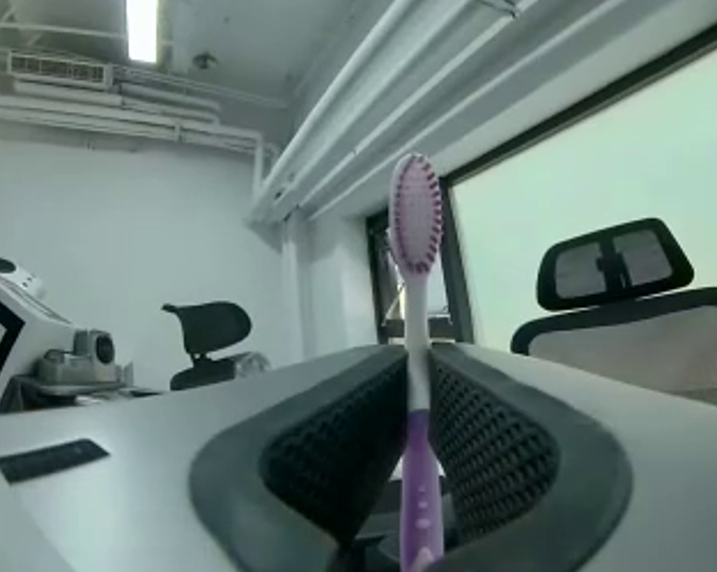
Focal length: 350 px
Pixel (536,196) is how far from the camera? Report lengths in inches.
58.2 in

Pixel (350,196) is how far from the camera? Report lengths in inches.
101.0 in

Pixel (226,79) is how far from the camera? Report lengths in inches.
115.9 in

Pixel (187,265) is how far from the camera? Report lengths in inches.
124.4 in

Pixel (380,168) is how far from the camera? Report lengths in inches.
83.1 in

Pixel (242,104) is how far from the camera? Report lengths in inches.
122.8 in

